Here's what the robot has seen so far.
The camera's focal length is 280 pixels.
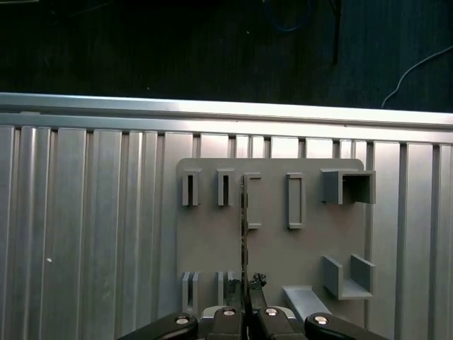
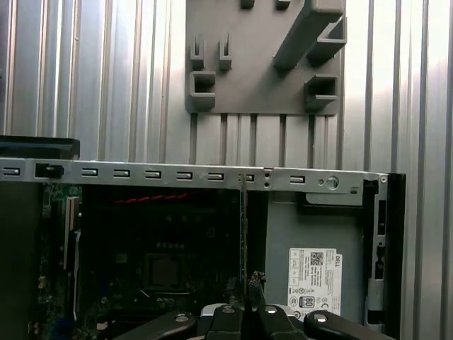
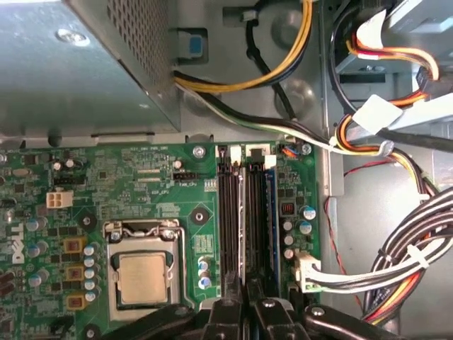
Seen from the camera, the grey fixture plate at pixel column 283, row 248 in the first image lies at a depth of 30.8 centimeters.
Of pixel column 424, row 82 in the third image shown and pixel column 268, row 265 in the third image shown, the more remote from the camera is pixel column 268, row 265 in the third image shown.
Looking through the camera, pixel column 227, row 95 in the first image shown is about 114.4 centimeters away.
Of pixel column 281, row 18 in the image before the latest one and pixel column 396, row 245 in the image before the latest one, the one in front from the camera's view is pixel column 396, row 245 in the image before the latest one.
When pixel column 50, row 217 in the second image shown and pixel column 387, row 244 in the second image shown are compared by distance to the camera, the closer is pixel column 387, row 244 in the second image shown.
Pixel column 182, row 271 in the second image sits 35.0 centimeters from the camera.
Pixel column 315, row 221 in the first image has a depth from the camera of 30.9 centimeters.
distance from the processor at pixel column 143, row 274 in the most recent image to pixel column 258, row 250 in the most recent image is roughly 7.7 centimeters
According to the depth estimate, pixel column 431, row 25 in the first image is 121.0 centimeters from the camera.
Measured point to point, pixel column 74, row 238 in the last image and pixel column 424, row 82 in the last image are 21.0 centimeters apart.
